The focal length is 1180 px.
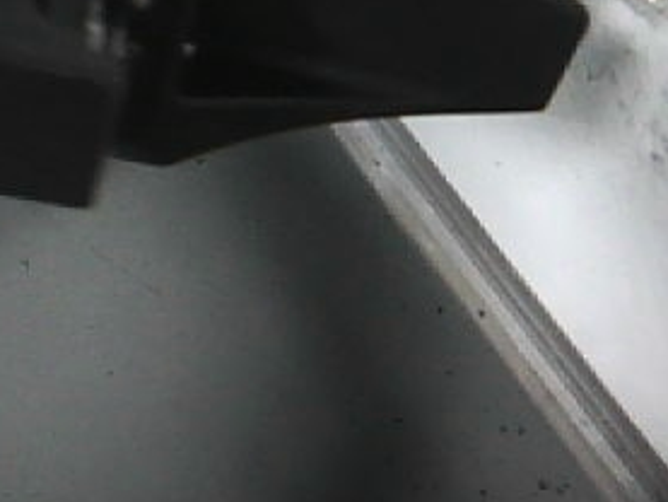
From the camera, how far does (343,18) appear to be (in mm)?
157

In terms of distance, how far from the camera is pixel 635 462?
0.26 meters

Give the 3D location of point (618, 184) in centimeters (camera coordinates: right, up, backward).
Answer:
(6.0, 1.4, -24.4)

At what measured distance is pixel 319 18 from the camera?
0.512 feet

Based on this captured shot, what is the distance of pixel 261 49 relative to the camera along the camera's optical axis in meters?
0.16

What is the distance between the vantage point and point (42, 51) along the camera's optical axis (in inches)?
5.10

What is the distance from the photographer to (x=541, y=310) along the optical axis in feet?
0.89

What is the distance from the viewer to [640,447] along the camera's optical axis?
0.26 metres

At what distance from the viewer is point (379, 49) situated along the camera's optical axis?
0.16 meters

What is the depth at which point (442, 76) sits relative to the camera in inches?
6.49

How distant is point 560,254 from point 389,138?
6.3cm

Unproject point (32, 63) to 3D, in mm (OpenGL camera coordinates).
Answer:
(-31, 19, -128)

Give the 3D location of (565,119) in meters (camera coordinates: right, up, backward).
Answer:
(0.050, 0.029, -0.252)

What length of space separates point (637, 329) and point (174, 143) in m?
0.12
